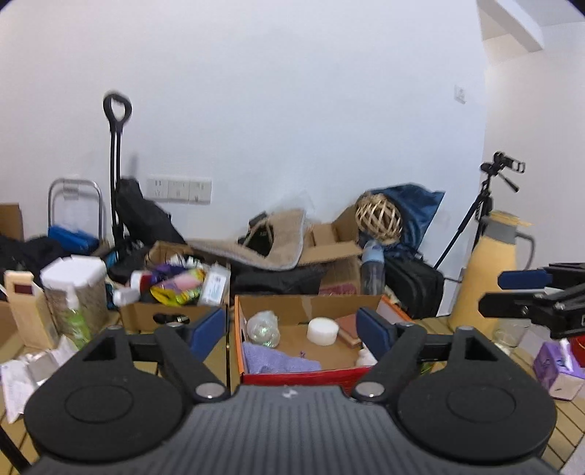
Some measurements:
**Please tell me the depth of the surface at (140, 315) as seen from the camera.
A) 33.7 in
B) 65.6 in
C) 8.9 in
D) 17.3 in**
D)

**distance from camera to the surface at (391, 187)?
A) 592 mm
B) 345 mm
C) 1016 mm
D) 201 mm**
C)

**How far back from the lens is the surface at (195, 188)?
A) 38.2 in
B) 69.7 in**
A)

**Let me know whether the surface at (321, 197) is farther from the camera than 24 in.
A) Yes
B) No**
A)

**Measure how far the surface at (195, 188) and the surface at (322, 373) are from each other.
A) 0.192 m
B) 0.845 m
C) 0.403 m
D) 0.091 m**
B)

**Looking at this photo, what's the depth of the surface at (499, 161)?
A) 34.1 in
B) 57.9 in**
A)

